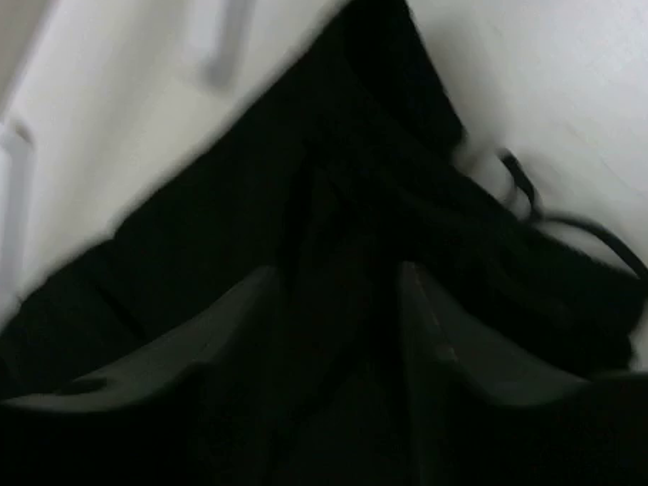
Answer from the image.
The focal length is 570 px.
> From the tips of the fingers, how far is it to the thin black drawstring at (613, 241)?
about 0.159m
